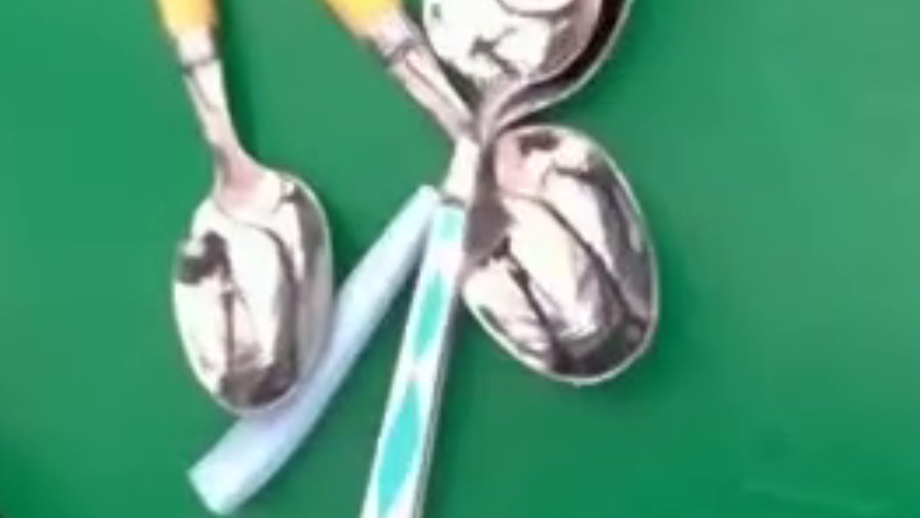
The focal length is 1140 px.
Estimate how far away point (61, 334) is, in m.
0.298
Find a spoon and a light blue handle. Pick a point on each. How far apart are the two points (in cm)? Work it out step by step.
Spoon: at (253, 278), depth ~ 25.4 cm
Light blue handle: at (229, 474), depth ~ 26.2 cm
Difference across the image ~ 4.5 cm
Depth difference = 26.2 - 25.4 = 0.8 cm
Distance = sqrt(difference across the image**2 + depth difference**2) = sqrt(4.5**2 + 0.8**2) = 4.6 cm
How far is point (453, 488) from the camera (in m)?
0.250
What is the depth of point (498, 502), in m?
0.246
